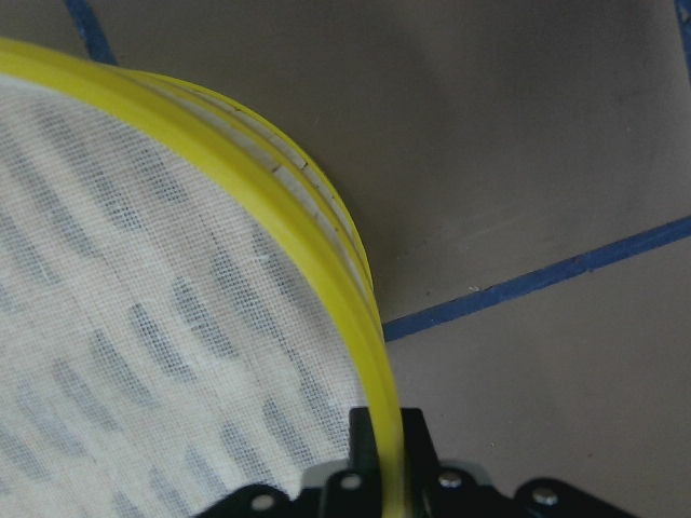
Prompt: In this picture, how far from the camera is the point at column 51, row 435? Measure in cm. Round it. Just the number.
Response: 17

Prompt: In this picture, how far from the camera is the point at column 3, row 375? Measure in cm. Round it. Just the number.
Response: 17

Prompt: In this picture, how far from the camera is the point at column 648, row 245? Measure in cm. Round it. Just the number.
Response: 24

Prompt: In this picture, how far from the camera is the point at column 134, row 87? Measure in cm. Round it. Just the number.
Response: 11

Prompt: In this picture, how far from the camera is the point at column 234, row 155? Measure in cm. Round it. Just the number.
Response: 11

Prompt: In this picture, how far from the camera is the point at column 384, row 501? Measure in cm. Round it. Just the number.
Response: 13

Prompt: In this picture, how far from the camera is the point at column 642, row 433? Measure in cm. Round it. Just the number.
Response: 27

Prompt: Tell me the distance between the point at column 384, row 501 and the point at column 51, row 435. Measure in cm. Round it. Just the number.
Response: 12

